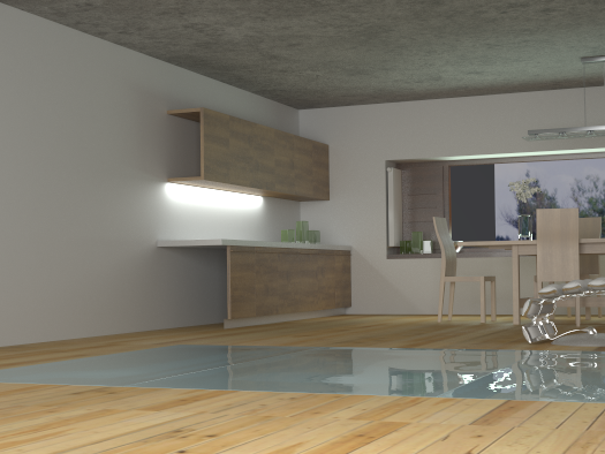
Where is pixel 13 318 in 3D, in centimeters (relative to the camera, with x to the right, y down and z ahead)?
(-208, 66, 738)

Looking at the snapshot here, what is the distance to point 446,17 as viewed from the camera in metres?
7.93

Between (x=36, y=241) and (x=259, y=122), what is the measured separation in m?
4.15

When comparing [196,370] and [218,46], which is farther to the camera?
[218,46]

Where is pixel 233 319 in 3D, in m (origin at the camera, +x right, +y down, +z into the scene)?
(-0.63, 0.85, 9.32)

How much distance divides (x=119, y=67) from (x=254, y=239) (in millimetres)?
2936

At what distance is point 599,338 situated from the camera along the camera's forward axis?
6.51 m

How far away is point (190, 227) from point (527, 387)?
596cm

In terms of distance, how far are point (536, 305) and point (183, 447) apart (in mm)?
4227

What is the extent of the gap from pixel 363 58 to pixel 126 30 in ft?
7.46

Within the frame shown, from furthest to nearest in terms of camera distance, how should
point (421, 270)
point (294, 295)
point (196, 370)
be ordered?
point (421, 270) → point (294, 295) → point (196, 370)

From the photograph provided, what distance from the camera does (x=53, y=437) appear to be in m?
3.13

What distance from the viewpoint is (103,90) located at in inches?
336

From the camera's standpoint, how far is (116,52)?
874 cm

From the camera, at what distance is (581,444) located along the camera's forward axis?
2845 mm

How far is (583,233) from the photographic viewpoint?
33.9 ft

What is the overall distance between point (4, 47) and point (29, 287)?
174 cm

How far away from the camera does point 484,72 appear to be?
397 inches

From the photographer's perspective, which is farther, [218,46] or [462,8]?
[218,46]

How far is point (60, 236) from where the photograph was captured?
7.92 m

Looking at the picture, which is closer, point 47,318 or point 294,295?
point 47,318

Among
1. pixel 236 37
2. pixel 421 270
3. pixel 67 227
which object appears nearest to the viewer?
pixel 67 227

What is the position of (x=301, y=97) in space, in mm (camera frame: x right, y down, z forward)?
(-11, -1442, 11440)
